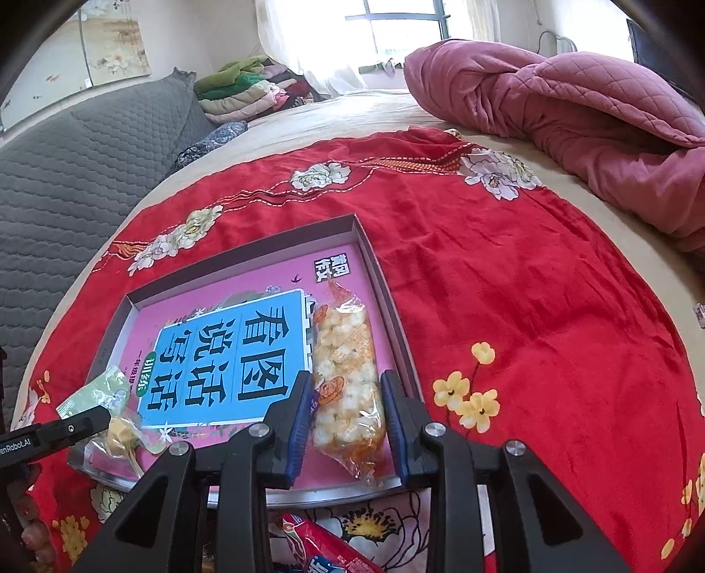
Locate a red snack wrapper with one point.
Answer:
(322, 551)

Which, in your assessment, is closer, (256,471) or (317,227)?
(256,471)

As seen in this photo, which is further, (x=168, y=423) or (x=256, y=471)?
(x=168, y=423)

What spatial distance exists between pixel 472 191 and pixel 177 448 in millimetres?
355

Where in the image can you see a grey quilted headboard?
[66, 176]

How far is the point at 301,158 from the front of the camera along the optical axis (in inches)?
18.34

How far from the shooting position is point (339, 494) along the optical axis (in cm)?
9.9

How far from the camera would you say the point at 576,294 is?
6.59 inches

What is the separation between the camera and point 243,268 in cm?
26.4

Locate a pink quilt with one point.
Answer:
(573, 115)

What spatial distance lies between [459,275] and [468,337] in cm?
5.4

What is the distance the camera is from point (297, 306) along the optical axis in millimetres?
219

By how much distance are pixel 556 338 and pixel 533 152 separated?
0.481 m

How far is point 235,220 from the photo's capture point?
344 mm

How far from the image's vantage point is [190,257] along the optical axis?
1.041 feet

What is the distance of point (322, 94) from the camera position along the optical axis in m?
1.815

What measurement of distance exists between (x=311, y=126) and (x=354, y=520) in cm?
92.6

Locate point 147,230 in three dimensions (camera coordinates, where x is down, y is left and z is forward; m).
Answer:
(-0.166, 0.428, 0.441)

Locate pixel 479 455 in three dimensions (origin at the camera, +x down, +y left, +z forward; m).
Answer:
(0.045, -0.040, 0.067)
